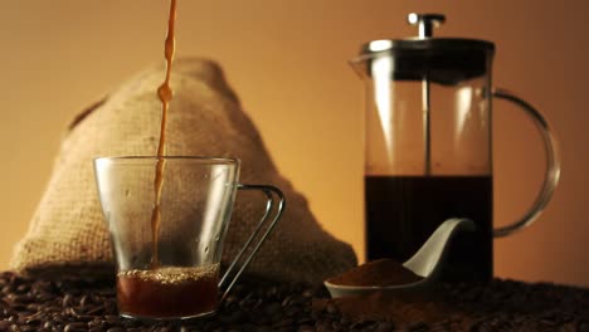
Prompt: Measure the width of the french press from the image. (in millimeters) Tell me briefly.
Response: 142 mm, roughly.

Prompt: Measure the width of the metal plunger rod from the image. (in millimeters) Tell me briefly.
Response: 5 mm, roughly.

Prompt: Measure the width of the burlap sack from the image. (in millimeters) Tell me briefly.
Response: 242 mm, roughly.

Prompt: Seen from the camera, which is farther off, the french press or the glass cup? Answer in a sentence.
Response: That would be the french press.

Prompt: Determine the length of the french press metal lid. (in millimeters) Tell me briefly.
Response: 99 mm end to end.

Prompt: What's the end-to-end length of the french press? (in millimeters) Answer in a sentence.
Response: My estimate is 204 mm.

